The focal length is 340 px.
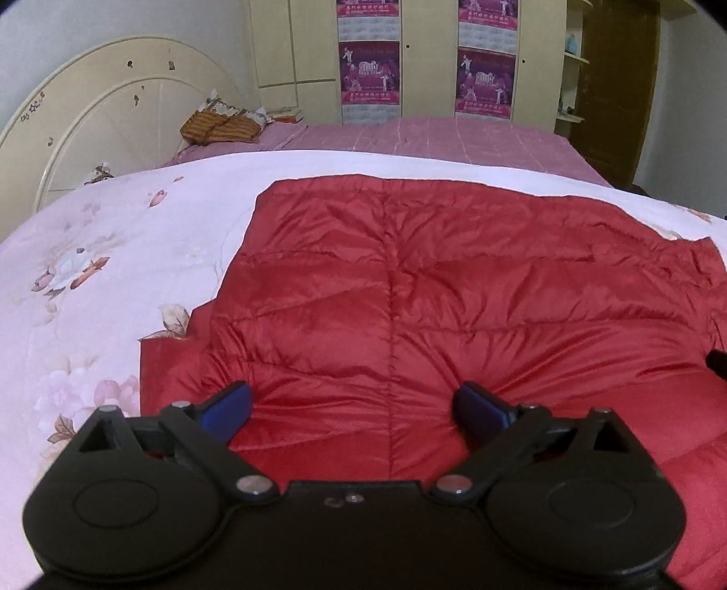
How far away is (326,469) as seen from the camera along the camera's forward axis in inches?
4.73

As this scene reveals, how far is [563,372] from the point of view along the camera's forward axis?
0.448 feet

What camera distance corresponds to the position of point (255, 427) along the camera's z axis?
13.2 cm

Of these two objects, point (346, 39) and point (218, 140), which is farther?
point (346, 39)

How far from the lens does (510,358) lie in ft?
0.502

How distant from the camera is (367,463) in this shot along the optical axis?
0.123 m

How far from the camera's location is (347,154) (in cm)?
40.6

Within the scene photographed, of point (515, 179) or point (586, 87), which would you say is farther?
point (586, 87)

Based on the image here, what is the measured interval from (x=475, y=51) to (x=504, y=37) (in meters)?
0.229

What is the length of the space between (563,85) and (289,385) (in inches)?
114.12

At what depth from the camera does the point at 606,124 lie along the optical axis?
1.910 meters

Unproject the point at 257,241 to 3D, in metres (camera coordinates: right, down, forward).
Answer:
(-0.070, -0.046, 0.222)

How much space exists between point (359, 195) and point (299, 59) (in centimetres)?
218.6

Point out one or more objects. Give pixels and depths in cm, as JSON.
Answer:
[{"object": "floral pale-pink quilt", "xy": [90, 272], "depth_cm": 24.9}]

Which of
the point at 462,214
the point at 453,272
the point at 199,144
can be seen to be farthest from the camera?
the point at 199,144

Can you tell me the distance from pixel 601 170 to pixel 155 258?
3.197 metres

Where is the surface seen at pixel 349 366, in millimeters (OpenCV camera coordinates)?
(-4, 26, 149)

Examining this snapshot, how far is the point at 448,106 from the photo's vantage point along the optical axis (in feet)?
6.155
